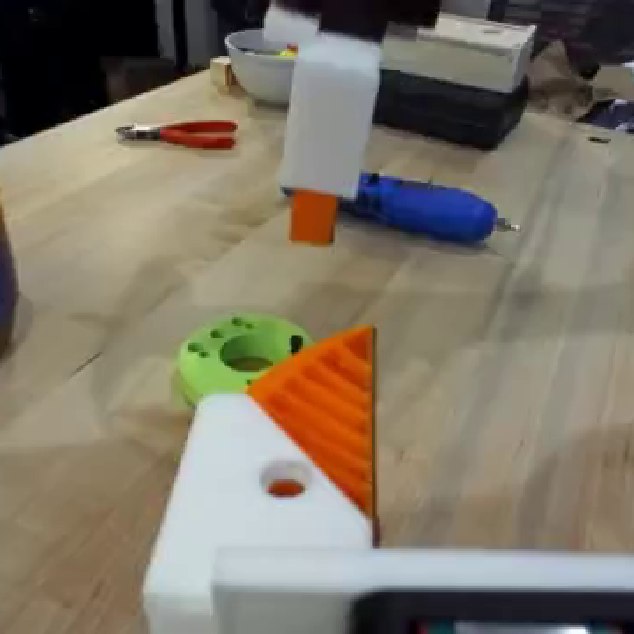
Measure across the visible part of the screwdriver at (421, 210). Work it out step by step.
Real span ≈ 4.6 cm
Endpoints: (416, 233), (428, 183)
Apparent span = √((428 − 416)² + (233 − 183)²) = 51 px
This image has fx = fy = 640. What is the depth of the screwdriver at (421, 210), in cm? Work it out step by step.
Depth = focal length × real span ÷ apparent span = 640 × 4.6 ÷ 51 = 57.7 cm
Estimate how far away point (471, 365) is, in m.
0.452
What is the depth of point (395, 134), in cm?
81.7
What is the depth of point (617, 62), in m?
1.044
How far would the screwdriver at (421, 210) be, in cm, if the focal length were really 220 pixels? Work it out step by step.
Depth = focal length × real span ÷ apparent span = 220 × 4.6 ÷ 51 = 19.8 cm
